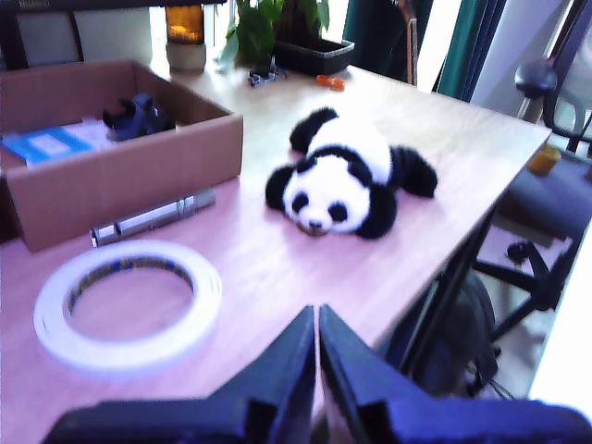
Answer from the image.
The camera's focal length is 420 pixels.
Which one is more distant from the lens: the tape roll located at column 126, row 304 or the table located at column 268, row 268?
table
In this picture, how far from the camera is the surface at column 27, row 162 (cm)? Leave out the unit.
41.3
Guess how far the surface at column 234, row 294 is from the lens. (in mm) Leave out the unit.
307
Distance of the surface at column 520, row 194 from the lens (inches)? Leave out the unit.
44.1
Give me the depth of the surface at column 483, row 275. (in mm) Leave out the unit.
1436
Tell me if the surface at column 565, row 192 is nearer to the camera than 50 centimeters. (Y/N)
N
